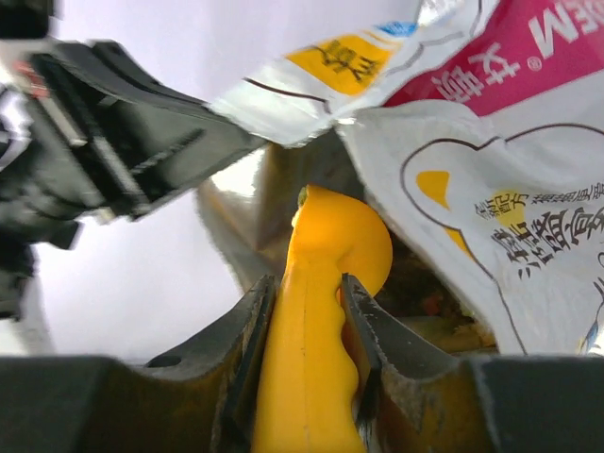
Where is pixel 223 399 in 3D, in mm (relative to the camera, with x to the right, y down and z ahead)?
(-11, 25, 58)

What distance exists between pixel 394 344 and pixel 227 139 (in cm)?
16.7

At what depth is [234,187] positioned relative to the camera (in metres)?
0.24

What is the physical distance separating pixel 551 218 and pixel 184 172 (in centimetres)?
19.4

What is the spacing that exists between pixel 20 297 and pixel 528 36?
1.250ft

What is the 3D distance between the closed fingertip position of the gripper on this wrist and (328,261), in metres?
0.01

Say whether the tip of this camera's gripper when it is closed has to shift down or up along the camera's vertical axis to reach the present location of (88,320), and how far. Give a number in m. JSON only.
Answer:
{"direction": "down", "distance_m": 0.156}

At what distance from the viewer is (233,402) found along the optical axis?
0.207ft

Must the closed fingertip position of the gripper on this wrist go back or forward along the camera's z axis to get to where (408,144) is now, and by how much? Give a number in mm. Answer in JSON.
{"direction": "forward", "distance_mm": 20}

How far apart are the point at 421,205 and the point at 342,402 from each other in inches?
4.02

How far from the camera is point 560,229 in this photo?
0.20 metres

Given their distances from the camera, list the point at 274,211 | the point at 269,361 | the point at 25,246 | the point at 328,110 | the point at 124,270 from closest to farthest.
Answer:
the point at 269,361, the point at 328,110, the point at 274,211, the point at 25,246, the point at 124,270

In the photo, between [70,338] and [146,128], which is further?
[70,338]

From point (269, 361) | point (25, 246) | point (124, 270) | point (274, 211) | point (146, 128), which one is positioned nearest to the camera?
point (269, 361)

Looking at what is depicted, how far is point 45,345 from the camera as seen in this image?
364 millimetres

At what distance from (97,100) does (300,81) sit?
0.11 metres

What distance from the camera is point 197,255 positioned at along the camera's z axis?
2.496 ft

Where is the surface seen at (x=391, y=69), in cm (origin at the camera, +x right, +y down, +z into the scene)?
(3.9, -6.8, 17.6)

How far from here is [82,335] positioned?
781 mm

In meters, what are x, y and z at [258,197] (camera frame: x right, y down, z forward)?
(-0.025, -0.017, 0.239)

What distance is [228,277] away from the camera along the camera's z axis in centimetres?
80.5

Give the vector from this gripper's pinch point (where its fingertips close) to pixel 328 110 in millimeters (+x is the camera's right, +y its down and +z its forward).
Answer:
(10, -71, 32)

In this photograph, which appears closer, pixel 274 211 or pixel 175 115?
pixel 175 115

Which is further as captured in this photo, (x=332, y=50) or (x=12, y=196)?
(x=12, y=196)

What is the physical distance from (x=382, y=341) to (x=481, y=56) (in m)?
0.19

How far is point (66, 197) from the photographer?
9.56 inches

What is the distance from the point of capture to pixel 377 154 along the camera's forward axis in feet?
0.53
